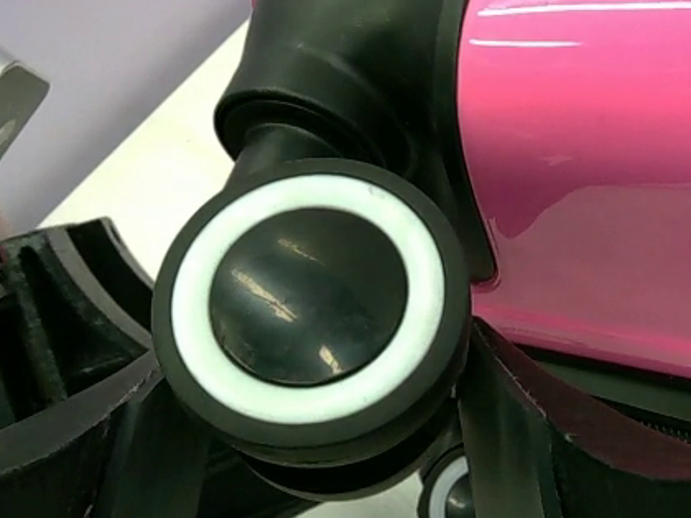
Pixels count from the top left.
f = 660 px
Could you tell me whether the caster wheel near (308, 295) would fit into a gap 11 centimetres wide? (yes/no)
Yes.
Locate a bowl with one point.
No bowl in this image.
